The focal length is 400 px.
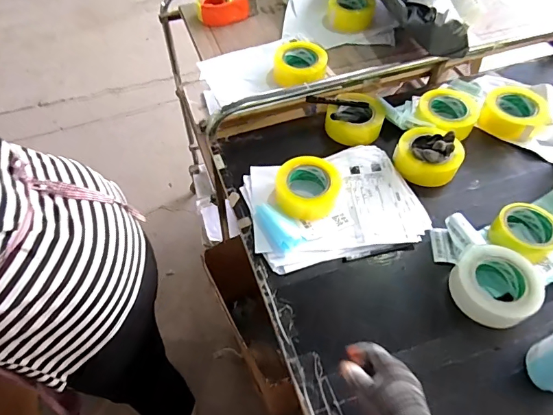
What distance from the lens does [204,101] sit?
4.034ft

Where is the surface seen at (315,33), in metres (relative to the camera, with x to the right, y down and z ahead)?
(0.096, -0.435, 1.007)

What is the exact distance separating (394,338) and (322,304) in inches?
4.84

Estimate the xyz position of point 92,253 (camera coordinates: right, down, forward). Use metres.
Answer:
(-0.289, 0.072, 0.607)

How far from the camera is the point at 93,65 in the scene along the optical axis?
216.6 centimetres

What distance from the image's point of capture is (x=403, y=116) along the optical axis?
2.800 feet

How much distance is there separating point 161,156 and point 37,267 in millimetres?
1357

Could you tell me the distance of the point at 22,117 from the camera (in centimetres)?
193.8

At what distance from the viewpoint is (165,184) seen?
1.814 meters

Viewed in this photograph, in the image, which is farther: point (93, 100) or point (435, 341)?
point (93, 100)

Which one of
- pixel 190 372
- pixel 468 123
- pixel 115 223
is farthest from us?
pixel 190 372

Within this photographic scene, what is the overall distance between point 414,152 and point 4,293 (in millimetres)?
721

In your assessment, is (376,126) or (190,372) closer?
(376,126)

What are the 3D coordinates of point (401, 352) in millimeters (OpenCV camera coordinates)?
(190, 223, 621)

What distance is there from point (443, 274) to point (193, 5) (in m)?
0.872

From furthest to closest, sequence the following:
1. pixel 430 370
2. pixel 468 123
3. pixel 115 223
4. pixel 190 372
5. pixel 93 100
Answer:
pixel 93 100 → pixel 190 372 → pixel 468 123 → pixel 115 223 → pixel 430 370

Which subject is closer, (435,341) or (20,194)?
(20,194)

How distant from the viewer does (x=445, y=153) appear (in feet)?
2.506

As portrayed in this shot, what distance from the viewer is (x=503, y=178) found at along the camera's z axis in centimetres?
81.0

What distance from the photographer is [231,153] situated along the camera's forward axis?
895 millimetres

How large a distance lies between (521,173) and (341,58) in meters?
0.466

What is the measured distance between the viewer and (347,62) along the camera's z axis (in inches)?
38.15

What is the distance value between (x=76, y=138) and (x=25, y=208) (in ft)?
5.080
